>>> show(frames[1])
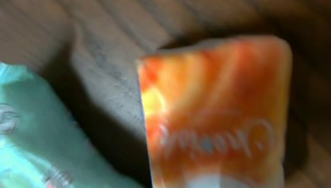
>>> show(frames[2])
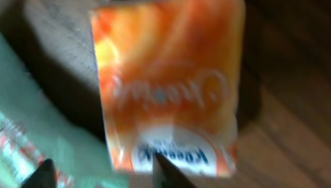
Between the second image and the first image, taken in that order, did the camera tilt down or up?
Up.

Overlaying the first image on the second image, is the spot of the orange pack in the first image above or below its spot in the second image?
Below.

